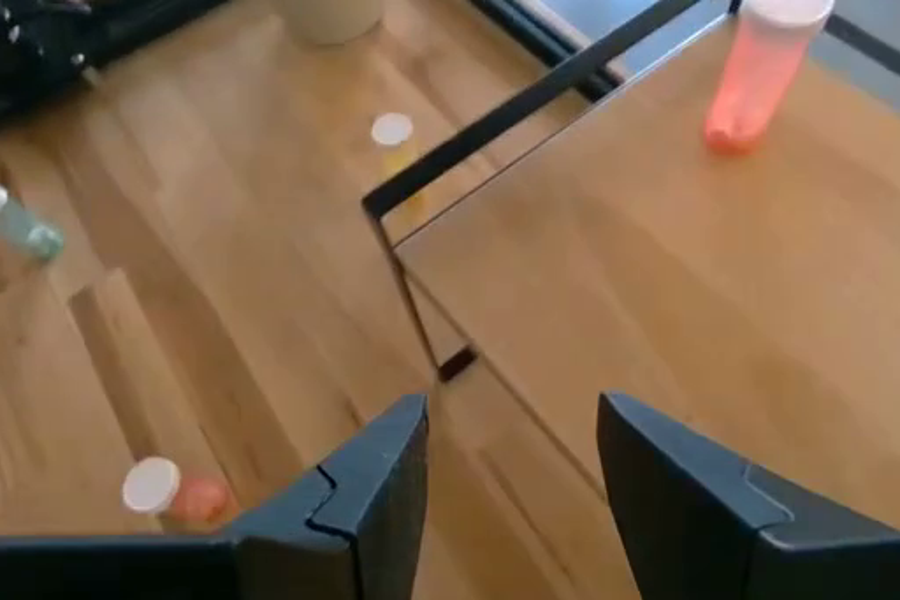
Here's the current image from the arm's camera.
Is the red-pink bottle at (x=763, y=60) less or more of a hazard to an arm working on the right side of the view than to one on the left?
More
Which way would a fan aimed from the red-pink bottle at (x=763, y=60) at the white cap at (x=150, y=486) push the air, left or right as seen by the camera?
Left
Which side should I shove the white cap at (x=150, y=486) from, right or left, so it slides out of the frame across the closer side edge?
Right
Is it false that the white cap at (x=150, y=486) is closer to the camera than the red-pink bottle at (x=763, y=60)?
Yes
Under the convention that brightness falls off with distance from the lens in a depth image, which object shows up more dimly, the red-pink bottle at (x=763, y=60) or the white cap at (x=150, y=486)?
The white cap
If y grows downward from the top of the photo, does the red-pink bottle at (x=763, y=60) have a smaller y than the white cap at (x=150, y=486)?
Yes
